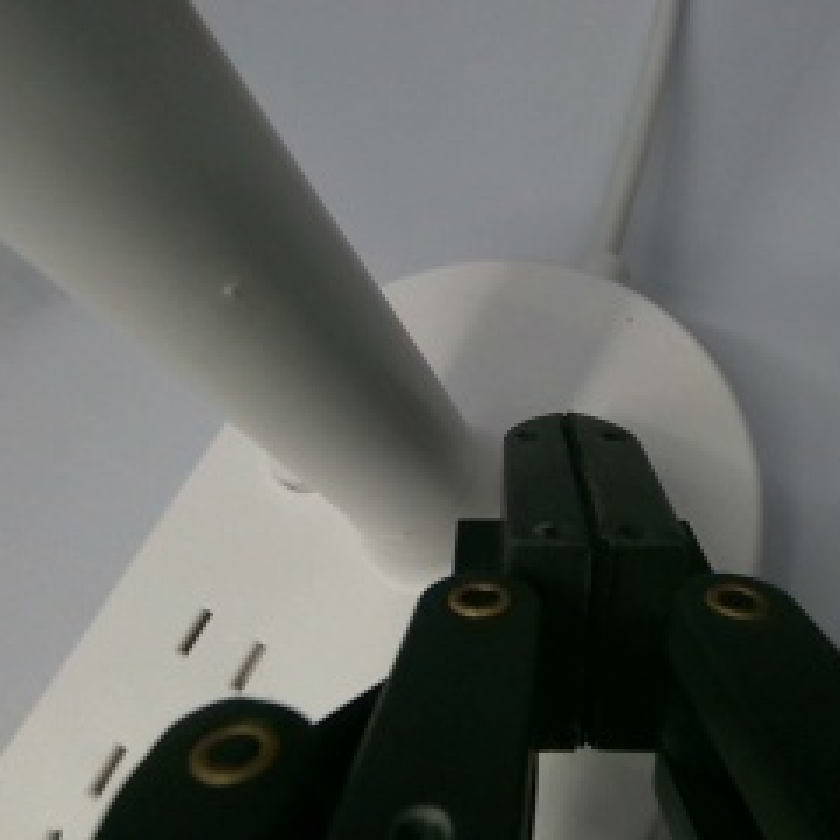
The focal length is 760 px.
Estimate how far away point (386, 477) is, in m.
0.09
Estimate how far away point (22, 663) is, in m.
0.17
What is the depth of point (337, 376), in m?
0.07
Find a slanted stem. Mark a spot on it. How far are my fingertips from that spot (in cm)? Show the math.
Where the fingertips would meet: pixel (545, 464), depth ≈ 11.2 cm
Slanted stem: pixel (148, 225), depth ≈ 5.4 cm
Ahead = object depth − fingertip depth = 5.4 − 11.2 = -5.8 cm
Right of the fingertips ≈ -3.3 cm
Down from the fingertips ≈ -2.0 cm
Total distance = √(ahead² + right² + down²) = √((-5.8)² + (-3.3)² + (-2.0)²) = 7.0 cm
